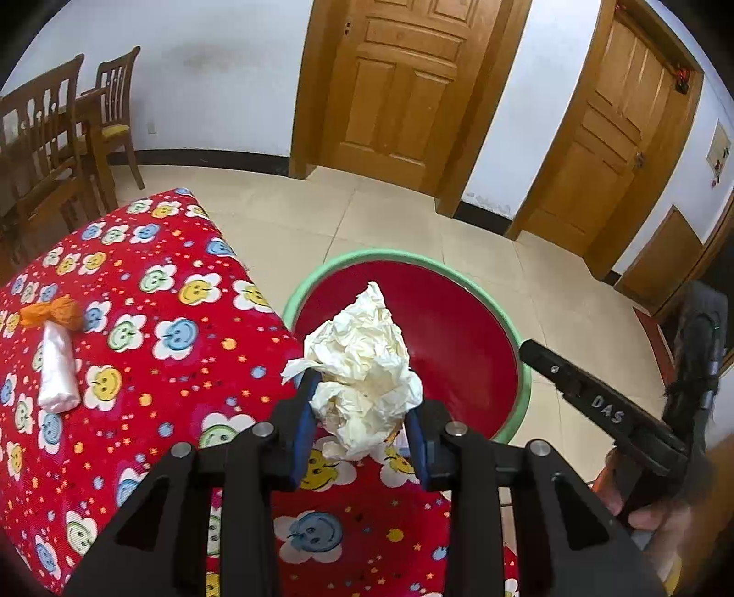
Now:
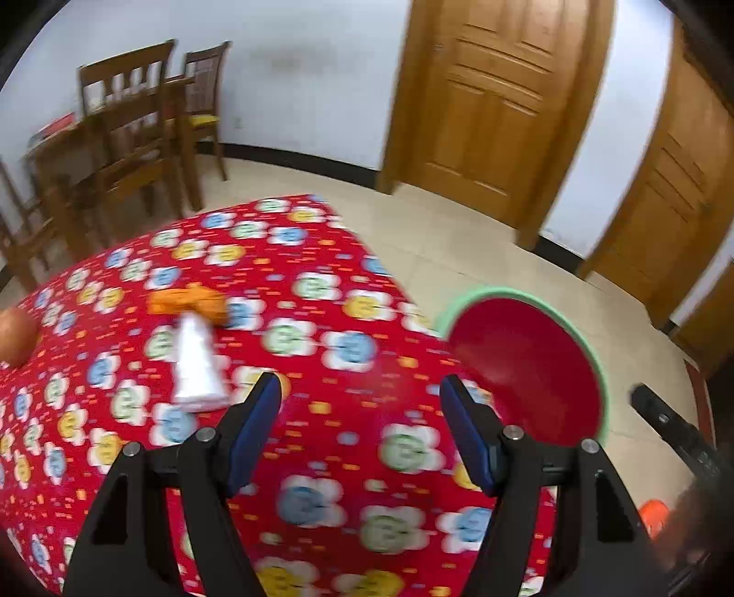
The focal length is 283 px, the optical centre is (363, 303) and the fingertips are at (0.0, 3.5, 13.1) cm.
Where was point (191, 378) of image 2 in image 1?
[47, 383]
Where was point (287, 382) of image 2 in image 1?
[119, 377]
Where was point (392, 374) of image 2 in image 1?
[211, 358]
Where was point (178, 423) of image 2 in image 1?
[50, 426]
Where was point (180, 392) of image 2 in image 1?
[41, 396]
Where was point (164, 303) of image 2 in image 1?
[29, 317]
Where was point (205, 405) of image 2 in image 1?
[58, 406]
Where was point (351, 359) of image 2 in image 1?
[174, 347]
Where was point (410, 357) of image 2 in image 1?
[230, 338]
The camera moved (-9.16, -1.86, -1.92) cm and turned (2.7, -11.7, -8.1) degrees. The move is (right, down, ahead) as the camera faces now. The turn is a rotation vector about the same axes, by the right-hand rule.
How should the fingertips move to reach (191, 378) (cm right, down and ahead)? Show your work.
Match in image 1: (47, 383)
Lens distortion: too large to triangulate
Depth by eye ~ 15.1 cm
Right of the camera ~ -11.0 cm
Down from the camera ~ 4.8 cm
Offset = (right, down, depth) - fingertips = (-11.0, 4.8, 15.1) - (0.0, 3.5, 13.1) = (-11.0, 1.3, 2.0) cm
Between the fingers? no
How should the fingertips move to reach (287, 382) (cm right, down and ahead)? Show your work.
Match in image 1: (119, 377)
Lens distortion: too large to triangulate
Depth by eye ~ 18.7 cm
Right of the camera ~ -5.3 cm
Down from the camera ~ 5.5 cm
Offset = (right, down, depth) - fingertips = (-5.3, 5.5, 18.7) - (0.0, 3.5, 13.1) = (-5.3, 2.0, 5.6) cm
Between the fingers? no
